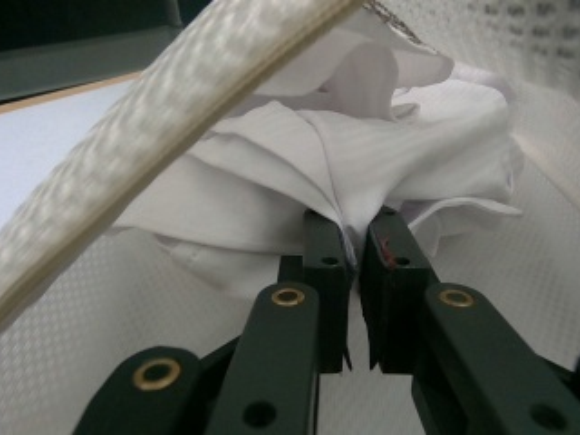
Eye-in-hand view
Can you tell how far the spot at pixel x=321, y=212 is from the camera? Tell me briefly.
Answer: 4.2 inches, roughly.
What depth would a depth sensor at the camera report for the spot at pixel x=64, y=234? Tell me briefly.
Answer: 2.5 inches.
how far is it the spot at pixel x=399, y=129 to the spot at pixel x=38, y=147
Tell me briefly.
Answer: Just about 10.8 inches.
How long would a straight line from the spot at pixel x=64, y=234 to the spot at pixel x=338, y=283 be? Tell me briefly.
Answer: Looks like 1.9 inches.
distance camera the spot at pixel x=338, y=283
Tell me briefly.
Answer: Roughly 3.1 inches from the viewpoint.
Depth of the spot at pixel x=38, y=147 from the viewer? Answer in a sentence.
Answer: It's about 11.6 inches away.
Depth of the spot at pixel x=17, y=396 from the viewer? Tell me briefly.
Answer: 6.0 inches, roughly.
